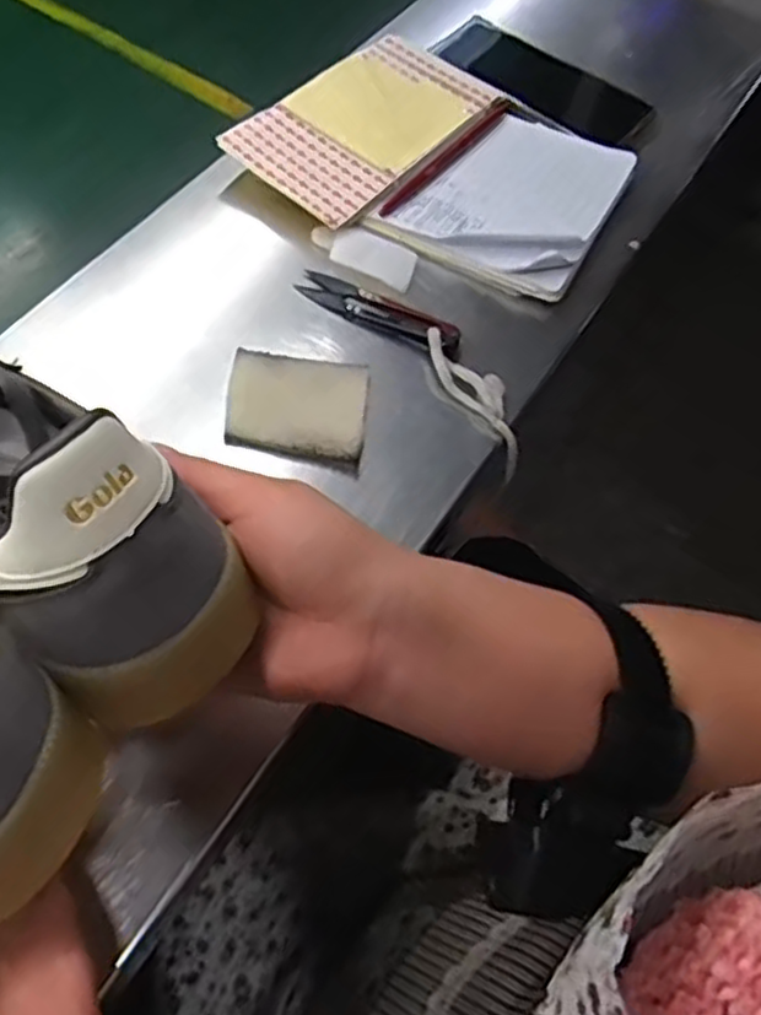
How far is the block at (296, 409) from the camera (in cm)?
46.8
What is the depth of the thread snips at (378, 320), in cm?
50.4
